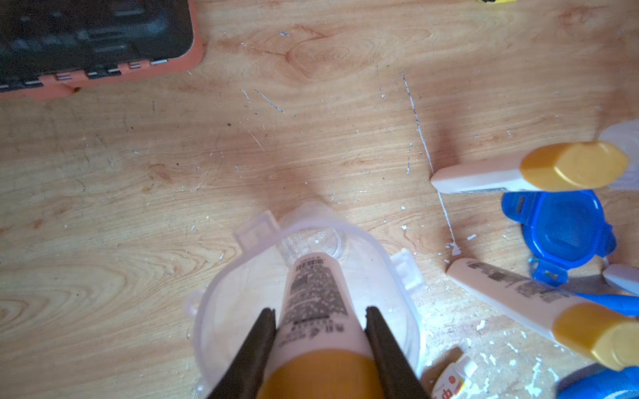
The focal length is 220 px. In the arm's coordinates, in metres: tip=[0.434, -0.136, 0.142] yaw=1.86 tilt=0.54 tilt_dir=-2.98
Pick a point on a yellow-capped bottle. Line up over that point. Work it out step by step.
Yellow-capped bottle: at (313, 297)
Going straight down, the gripper lands at: (323, 319)
Error right in the image ≈ -0.005 m
Error up in the image ≈ 0.012 m
Image right, in the arm's axes = (cos(yaw), sin(yaw)) = (cos(1.86), sin(1.86)) = (-0.285, 0.958)
Image up, in the arm's axes = (-sin(yaw), cos(yaw)) = (-0.958, -0.285)
Move = error right × image right + error up × image up = -0.005 × (-0.285, 0.958) + 0.012 × (-0.958, -0.285) = (-0.010, -0.008) m
Goal = tip + move = (0.434, -0.136) + (-0.010, -0.008) = (0.424, -0.144) m
Distance to move = √((-0.010)² + (-0.008)²) = 0.013 m
Already lined up (within 0.02 m)? 0.013 < 0.02, so yes
